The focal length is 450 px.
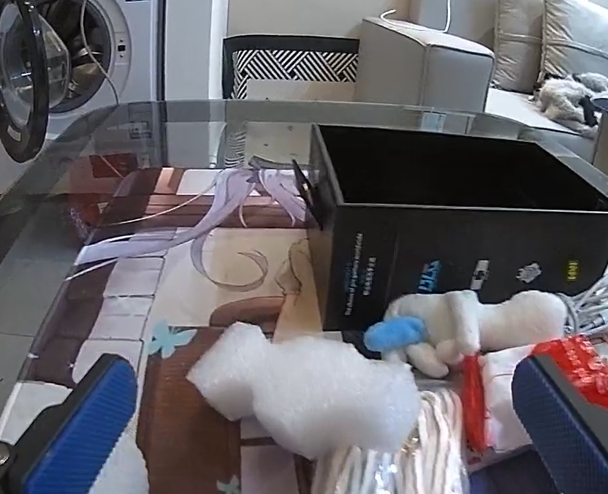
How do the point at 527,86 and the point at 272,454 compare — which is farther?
the point at 527,86

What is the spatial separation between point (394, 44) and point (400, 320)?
3.803 ft

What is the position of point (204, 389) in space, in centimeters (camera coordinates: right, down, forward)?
(-3.8, 5.5, 16.4)

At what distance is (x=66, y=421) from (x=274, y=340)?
15.1cm

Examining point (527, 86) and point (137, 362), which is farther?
point (527, 86)

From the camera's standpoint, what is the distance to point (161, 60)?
113.4 cm

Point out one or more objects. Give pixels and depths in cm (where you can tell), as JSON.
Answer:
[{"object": "washing machine", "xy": [72, 48]}, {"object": "sofa", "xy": [514, 105], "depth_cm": 121.5}, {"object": "chair", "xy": [291, 66], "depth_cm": 164.4}, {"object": "red-and-white packet", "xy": [585, 370], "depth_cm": 14.7}, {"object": "open black box", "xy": [465, 223], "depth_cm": 20.6}, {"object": "white plush toy", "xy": [476, 326], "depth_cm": 18.8}]

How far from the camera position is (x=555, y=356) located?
162 millimetres

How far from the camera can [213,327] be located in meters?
0.231

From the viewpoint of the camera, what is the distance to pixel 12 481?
5.8cm

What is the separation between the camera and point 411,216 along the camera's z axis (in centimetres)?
20.2

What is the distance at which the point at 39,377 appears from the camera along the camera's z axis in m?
0.186

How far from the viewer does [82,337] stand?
21.3cm

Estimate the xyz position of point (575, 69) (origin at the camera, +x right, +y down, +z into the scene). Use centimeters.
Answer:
(90.6, -59.0, 121.6)

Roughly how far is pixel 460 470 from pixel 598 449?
8.1 centimetres

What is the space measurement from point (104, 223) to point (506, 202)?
311 mm

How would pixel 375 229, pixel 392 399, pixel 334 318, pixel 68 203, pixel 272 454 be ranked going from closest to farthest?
pixel 392 399 → pixel 272 454 → pixel 375 229 → pixel 334 318 → pixel 68 203

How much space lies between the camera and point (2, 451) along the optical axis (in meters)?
0.064
